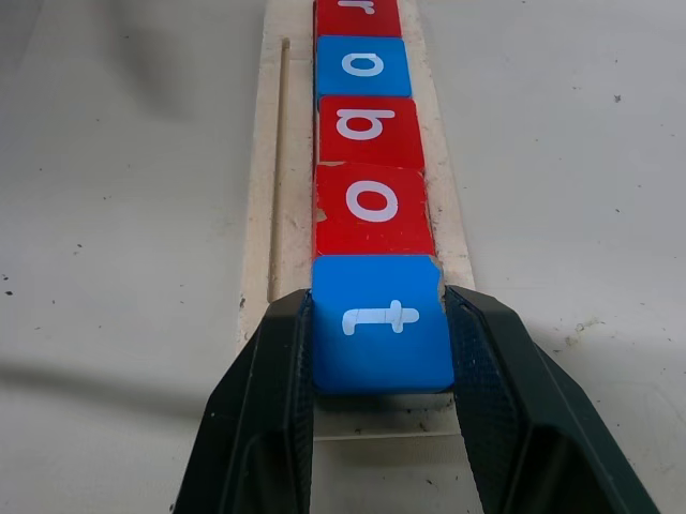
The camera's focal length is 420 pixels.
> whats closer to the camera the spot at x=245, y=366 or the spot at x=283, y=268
the spot at x=245, y=366
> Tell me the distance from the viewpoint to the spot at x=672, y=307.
111 mm
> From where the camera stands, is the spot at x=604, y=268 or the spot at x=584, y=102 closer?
the spot at x=604, y=268
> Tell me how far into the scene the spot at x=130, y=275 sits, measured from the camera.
112 mm
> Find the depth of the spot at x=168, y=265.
113 mm
